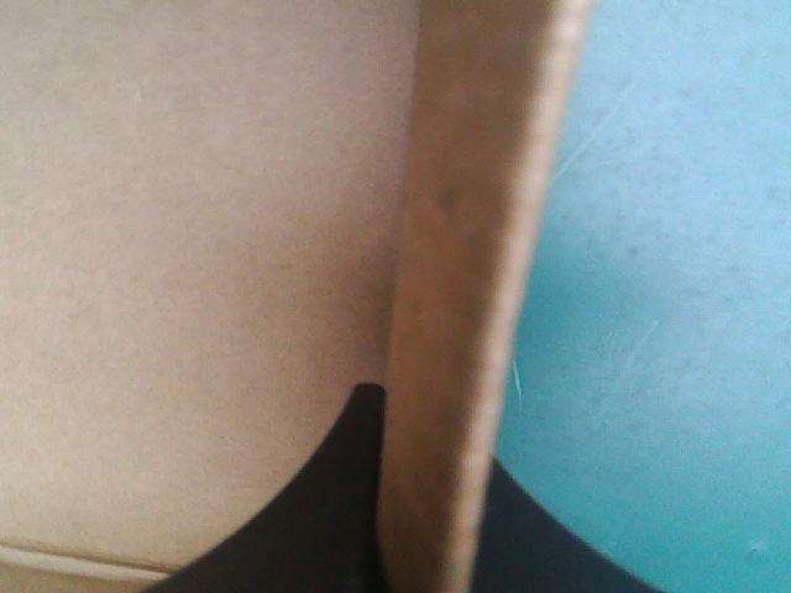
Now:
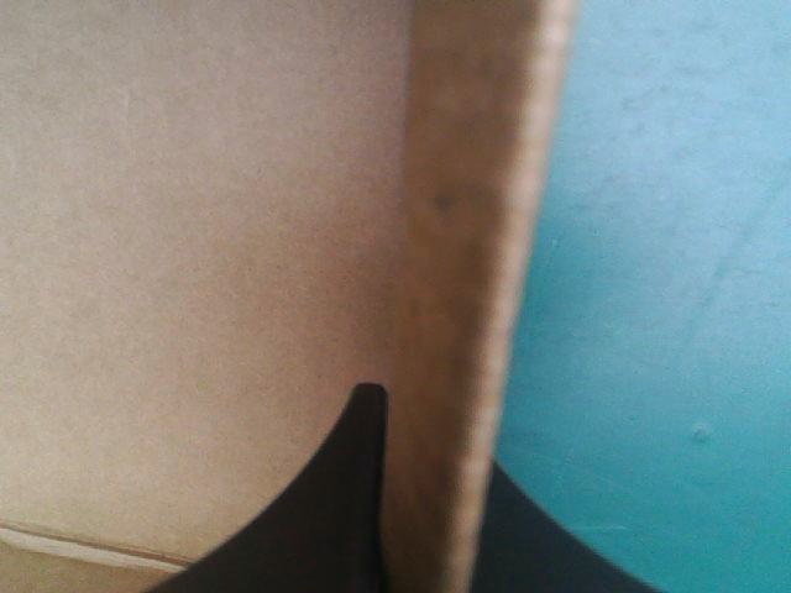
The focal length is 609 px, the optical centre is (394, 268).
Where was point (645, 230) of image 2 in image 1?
[779, 329]
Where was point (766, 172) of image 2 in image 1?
out of view
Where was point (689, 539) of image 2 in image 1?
out of view
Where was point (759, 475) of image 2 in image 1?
out of view
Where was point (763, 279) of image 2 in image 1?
out of view
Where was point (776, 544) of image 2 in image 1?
out of view
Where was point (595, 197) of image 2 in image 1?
[734, 281]
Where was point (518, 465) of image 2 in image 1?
hidden
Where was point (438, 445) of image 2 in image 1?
on the gripper
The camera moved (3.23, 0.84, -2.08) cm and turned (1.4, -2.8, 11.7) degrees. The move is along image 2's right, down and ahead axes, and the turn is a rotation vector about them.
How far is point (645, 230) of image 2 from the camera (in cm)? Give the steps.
Match in image 1: (779, 329)
Lens distortion: small
Corrected for the turn = (779, 329) rotated by (-1.4, 2.8, -11.7) degrees = (828, 261)
Disparity in x = 828 - 645 = 183 px
Pixels from centre = 828 - 394 = 434 px
Depth = (focal length · move right - pixels from centre · move ahead) / disparity = (609 · 3.23 - 434 · (-2.08)) / 183 = (1967.07 - (-902.72)) / 183 = 2869.79 / 183 = 15.7 cm
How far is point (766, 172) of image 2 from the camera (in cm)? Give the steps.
Match in image 1: out of view, so can't triangulate
Depth by eye ≈ 15.1 cm
